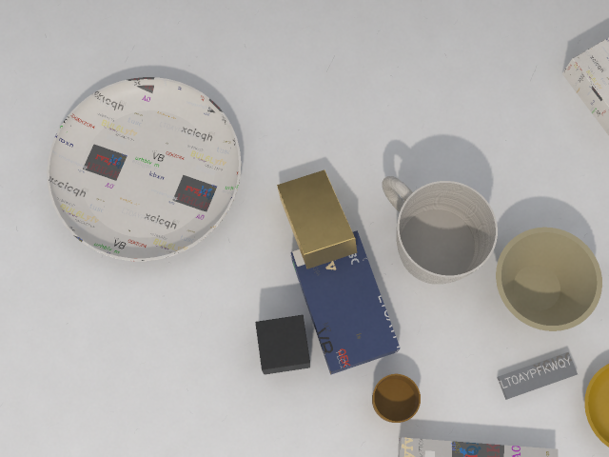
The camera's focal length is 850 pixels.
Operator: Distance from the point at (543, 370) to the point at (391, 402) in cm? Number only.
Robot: 13.2
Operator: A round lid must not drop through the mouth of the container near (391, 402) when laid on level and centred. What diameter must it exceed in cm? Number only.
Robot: 3.7
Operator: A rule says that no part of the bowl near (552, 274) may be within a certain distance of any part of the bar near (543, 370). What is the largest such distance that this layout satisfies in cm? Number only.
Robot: 2.9
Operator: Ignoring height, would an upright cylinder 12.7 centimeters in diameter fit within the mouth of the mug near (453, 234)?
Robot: No
